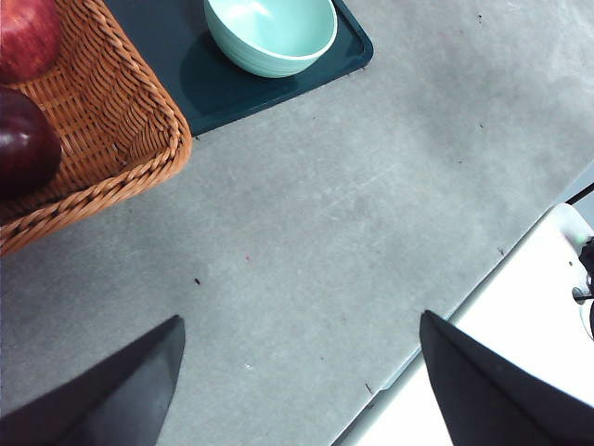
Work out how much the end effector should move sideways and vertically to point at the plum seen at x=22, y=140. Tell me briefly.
Slide 15.8 cm left and 3.2 cm up.
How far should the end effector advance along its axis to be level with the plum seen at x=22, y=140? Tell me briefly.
Looks like 13.3 cm.
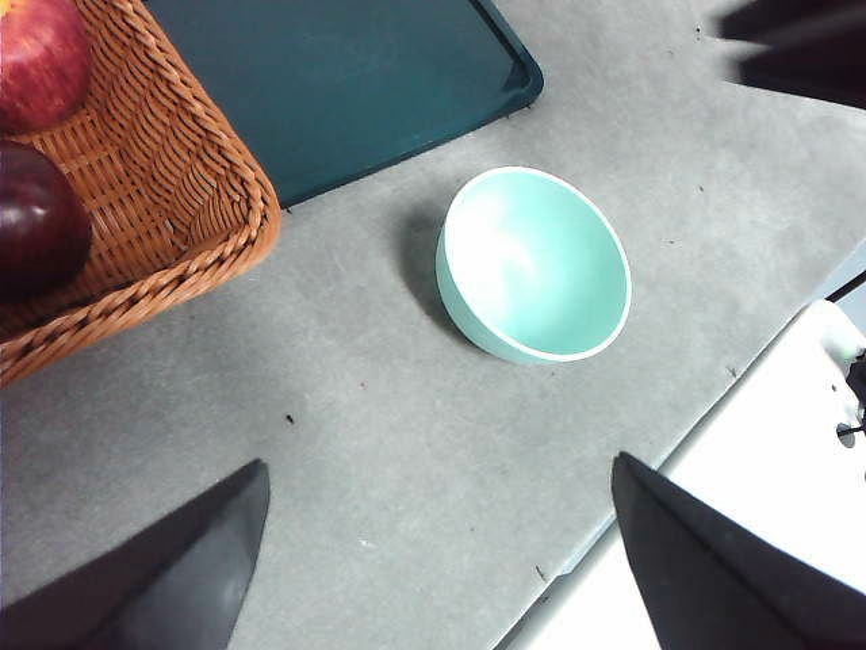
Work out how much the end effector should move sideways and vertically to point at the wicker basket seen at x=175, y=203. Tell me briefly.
Slide 13.6 cm left and 2.0 cm up.
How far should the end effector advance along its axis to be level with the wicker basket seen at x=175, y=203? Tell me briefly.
Looks like 20.8 cm.
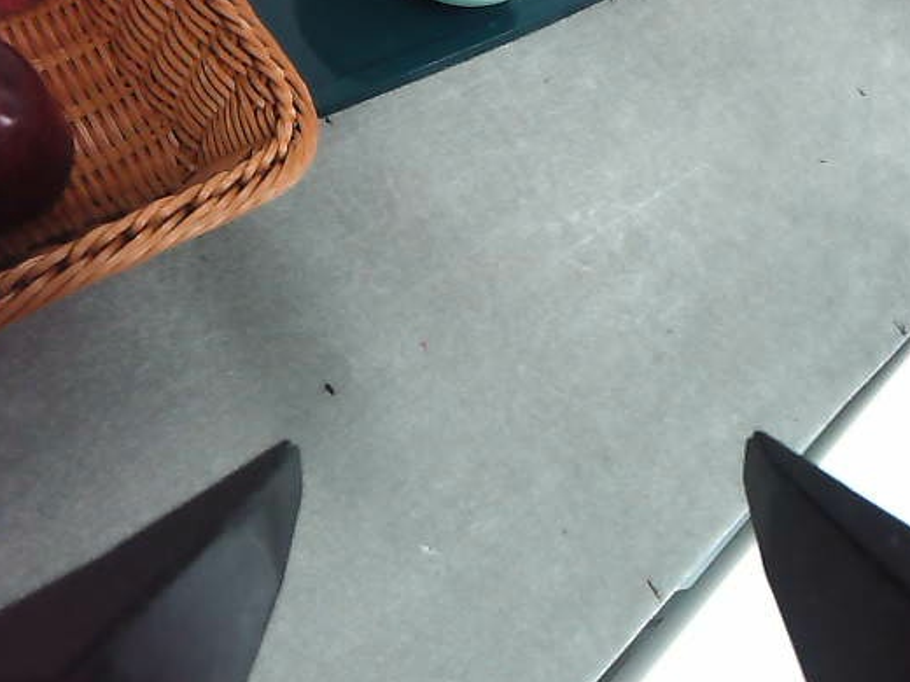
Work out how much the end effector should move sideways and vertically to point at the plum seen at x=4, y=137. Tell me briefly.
Slide 15.8 cm left and 2.4 cm up.
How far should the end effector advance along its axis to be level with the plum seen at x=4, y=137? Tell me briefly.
Looks like 13.3 cm.
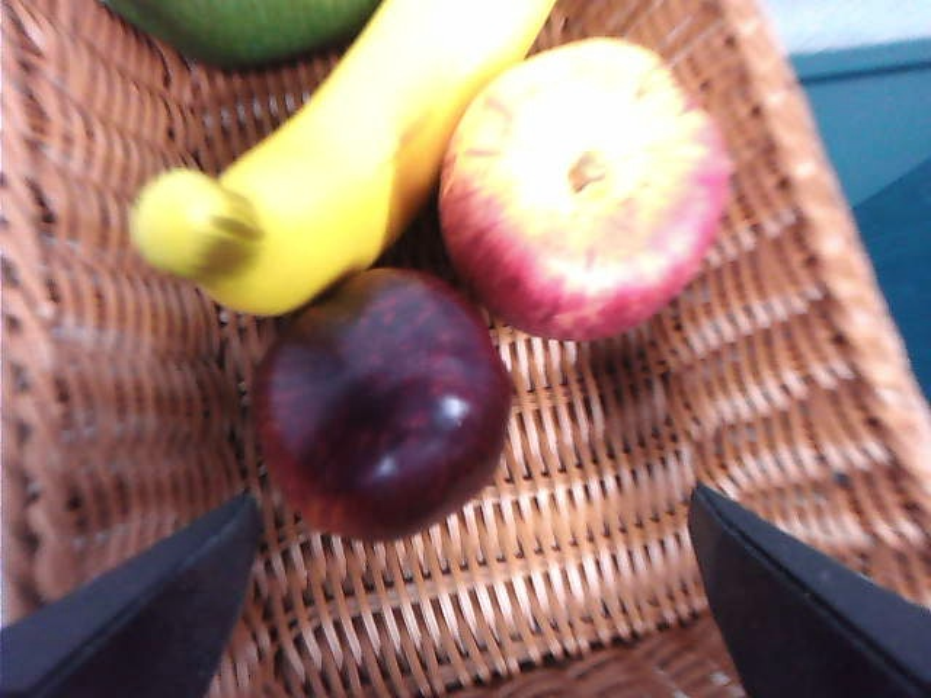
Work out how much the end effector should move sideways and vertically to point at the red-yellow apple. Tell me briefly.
Slide 2.3 cm right and 5.5 cm up.
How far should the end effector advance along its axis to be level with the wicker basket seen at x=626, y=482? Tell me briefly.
Looks like 6.6 cm.
